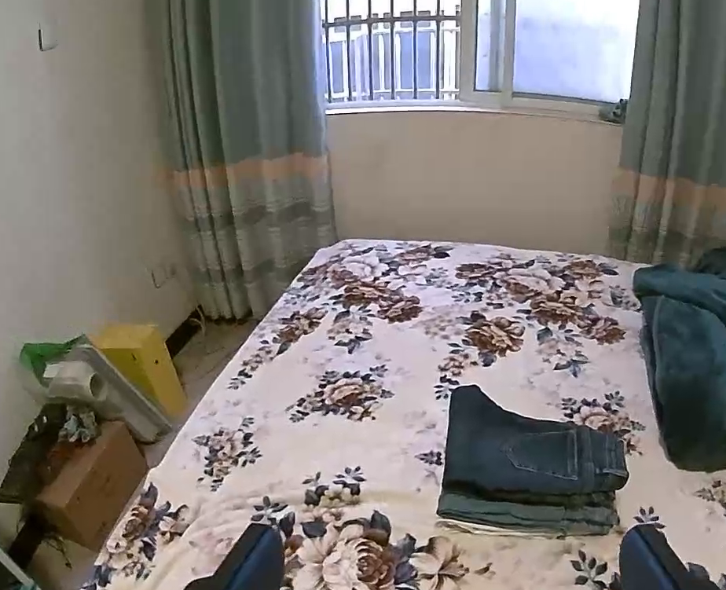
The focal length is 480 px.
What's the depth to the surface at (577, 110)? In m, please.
It's about 1.636 metres away.
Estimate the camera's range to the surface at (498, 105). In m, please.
1.747 metres, roughly.
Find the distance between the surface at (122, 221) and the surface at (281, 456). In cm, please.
Around 144.0 centimetres.
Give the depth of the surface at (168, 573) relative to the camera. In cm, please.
70.4 centimetres.
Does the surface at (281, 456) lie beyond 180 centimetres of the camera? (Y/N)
N
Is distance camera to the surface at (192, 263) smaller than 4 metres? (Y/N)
Y
